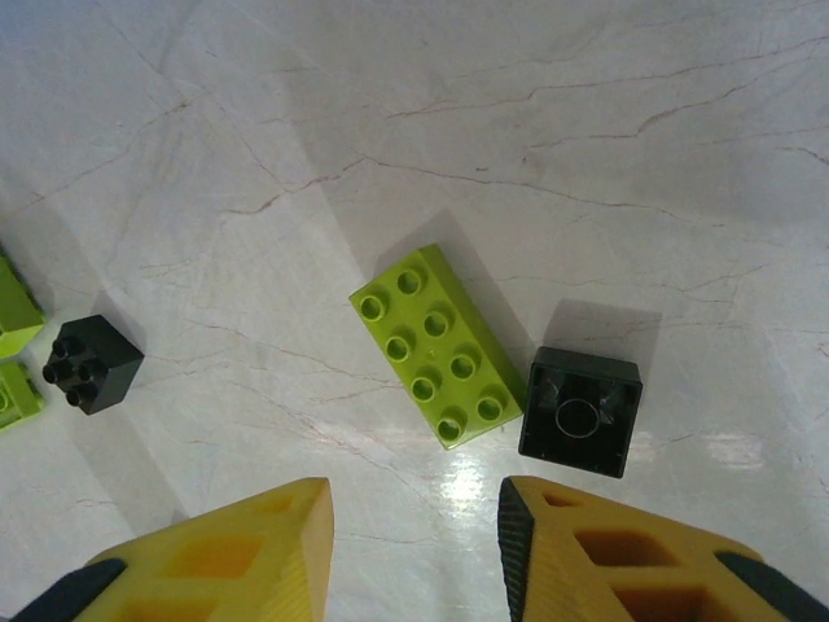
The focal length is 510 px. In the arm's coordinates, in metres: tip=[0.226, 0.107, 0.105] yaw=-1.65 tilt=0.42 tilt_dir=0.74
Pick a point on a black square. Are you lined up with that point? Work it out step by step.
Black square: at (582, 410)
Where the gripper would land: (490, 380)
Error right in the picture ≈ 0.029 m
Error up in the picture ≈ -0.007 m
Picture right, in the arm's axes = (cos(yaw), sin(yaw)) = (cos(-1.65), sin(-1.65)) = (-0.079, -0.997)
Picture up, in the arm's axes = (-sin(yaw), cos(yaw)) = (0.997, -0.079)
Move = error right × picture right + error up × picture up = 0.029 × (-0.079, -0.997) + (-0.007) × (0.997, -0.079) = (-0.009, -0.028) m
Target = tip + move = (0.226, 0.107) + (-0.009, -0.028) = (0.217, 0.079) m
Distance to move = √((-0.009)² + (-0.028)²) = 0.029 m
Lined up (within 0.02 m)? 0.029 ≥ 0.02, so no
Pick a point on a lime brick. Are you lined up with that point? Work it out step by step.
Lime brick: at (438, 344)
Where the gripper would land: (490, 380)
Error right in the picture ≈ -0.017 m
Error up in the picture ≈ 0.011 m
Picture right, in the arm's axes = (cos(yaw), sin(yaw)) = (cos(-1.65), sin(-1.65)) = (-0.079, -0.997)
Picture up, in the arm's axes = (-sin(yaw), cos(yaw)) = (0.997, -0.079)
Move = error right × picture right + error up × picture up = -0.017 × (-0.079, -0.997) + 0.011 × (0.997, -0.079) = (0.012, 0.016) m
Target = tip + move = (0.226, 0.107) + (0.012, 0.016) = (0.238, 0.123) m
Distance to move = √(0.012² + 0.016²) = 0.02000 m
Lined up (within 0.02 m)? 0.02000 ≥ 0.02, so no
